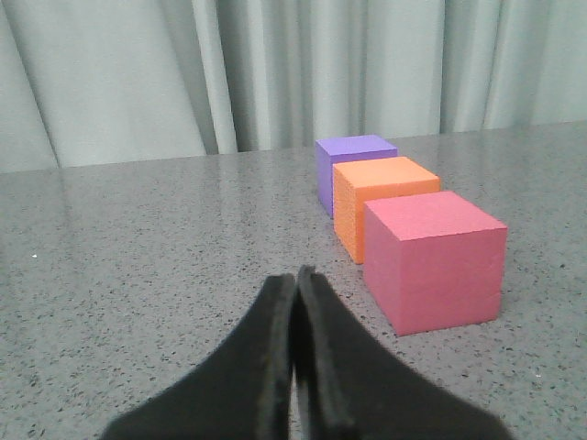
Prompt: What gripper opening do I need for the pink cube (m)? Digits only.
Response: 0.085

